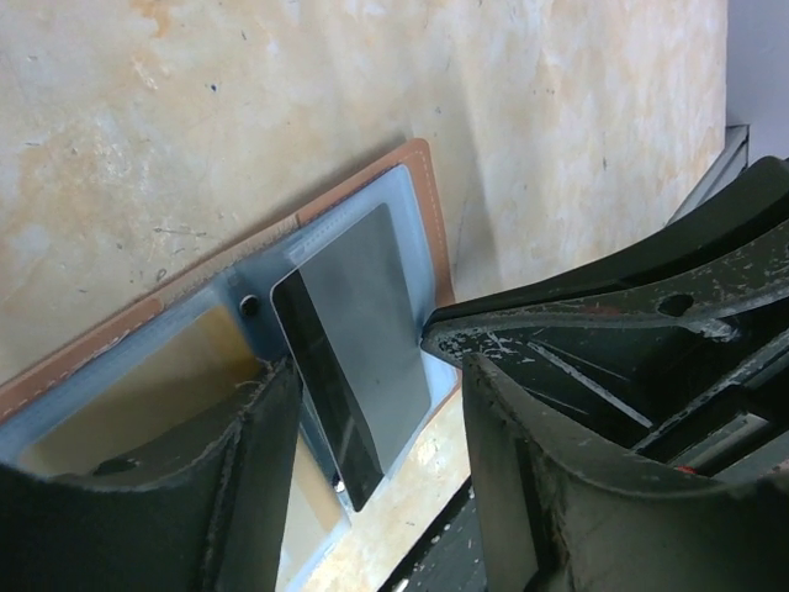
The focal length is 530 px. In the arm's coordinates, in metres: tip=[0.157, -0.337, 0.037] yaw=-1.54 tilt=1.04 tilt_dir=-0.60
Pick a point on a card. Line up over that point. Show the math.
Card: at (361, 327)
Going straight down, the gripper lands at: (341, 356)
Error right in the picture ≈ 0.009 m
Error up in the picture ≈ 0.008 m
Picture right, in the arm's axes = (cos(yaw), sin(yaw)) = (cos(-1.54), sin(-1.54)) = (0.031, -1.000)
Picture up, in the arm's axes = (-sin(yaw), cos(yaw)) = (1.000, 0.031)
Move = error right × picture right + error up × picture up = 0.009 × (0.031, -1.000) + 0.008 × (1.000, 0.031) = (0.008, -0.009) m
Target = tip + move = (0.157, -0.337) + (0.008, -0.009) = (0.165, -0.346) m
Length of the move = √(0.008² + (-0.009)²) = 0.012 m
Lined up before the move (within 0.02 m)? 0.012 < 0.02, so yes
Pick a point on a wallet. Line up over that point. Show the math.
Wallet: at (35, 385)
Going straight down, the gripper lands at: (341, 356)
Error right in the picture ≈ -0.078 m
Error up in the picture ≈ 0.004 m
Picture right, in the arm's axes = (cos(yaw), sin(yaw)) = (cos(-1.54), sin(-1.54)) = (0.031, -1.000)
Picture up, in the arm's axes = (-sin(yaw), cos(yaw)) = (1.000, 0.031)
Move = error right × picture right + error up × picture up = -0.078 × (0.031, -1.000) + 0.004 × (1.000, 0.031) = (0.002, 0.078) m
Target = tip + move = (0.157, -0.337) + (0.002, 0.078) = (0.159, -0.259) m
Length of the move = √(0.002² + 0.078²) = 0.078 m
Lined up before the move (within 0.02 m)? 0.078 ≥ 0.02, so no
